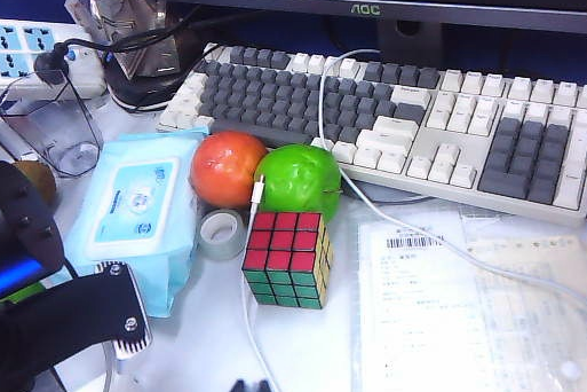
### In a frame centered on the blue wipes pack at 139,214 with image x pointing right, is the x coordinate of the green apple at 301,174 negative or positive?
Positive.

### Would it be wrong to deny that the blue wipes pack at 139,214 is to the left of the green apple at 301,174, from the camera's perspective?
Yes.

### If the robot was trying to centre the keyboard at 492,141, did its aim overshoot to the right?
No.

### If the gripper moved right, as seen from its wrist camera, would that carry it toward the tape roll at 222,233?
No.

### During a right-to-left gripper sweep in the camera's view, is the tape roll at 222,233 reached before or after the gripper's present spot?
After.

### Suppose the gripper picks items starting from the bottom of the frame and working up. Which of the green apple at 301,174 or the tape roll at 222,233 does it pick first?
The tape roll.

